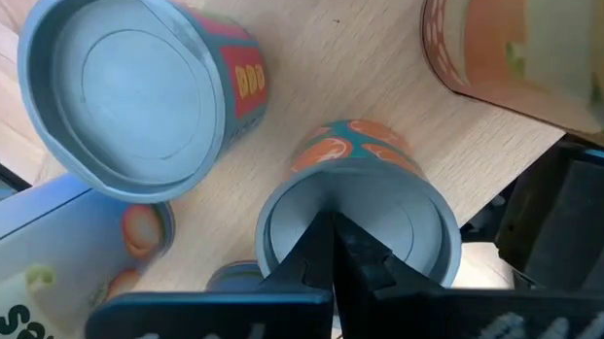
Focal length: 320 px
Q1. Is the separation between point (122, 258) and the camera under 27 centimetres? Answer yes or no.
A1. Yes

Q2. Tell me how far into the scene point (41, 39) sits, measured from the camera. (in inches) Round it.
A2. That's 3 inches.

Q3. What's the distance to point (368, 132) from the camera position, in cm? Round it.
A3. About 12 centimetres.

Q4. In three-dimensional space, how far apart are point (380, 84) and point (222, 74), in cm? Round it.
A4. Approximately 7 centimetres.

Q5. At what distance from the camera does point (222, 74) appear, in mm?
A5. It's about 89 millimetres away.

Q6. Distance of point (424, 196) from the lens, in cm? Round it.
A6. About 10 centimetres.

